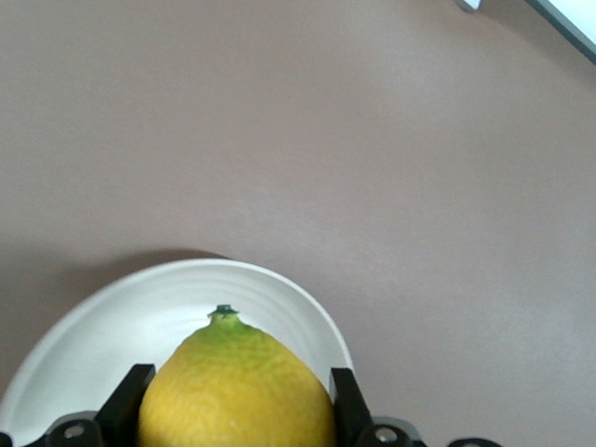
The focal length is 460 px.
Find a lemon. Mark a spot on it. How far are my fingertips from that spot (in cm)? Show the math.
Where the fingertips would meet: at (242, 401), depth ≈ 16.4 cm
Lemon: at (237, 417), depth ≈ 11.1 cm
Ahead = object depth − fingertip depth = 11.1 − 16.4 = -5.3 cm
Right of the fingertips ≈ 0.2 cm
Down from the fingertips ≈ -1.6 cm
Total distance = √(ahead² + right² + down²) = √((-5.3)² + 0.2² + (-1.6)²) = 5.5 cm
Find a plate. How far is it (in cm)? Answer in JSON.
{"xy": [136, 319], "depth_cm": 24.1}
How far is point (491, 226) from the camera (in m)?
0.360
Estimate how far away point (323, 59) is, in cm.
28.8
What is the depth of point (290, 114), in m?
0.281
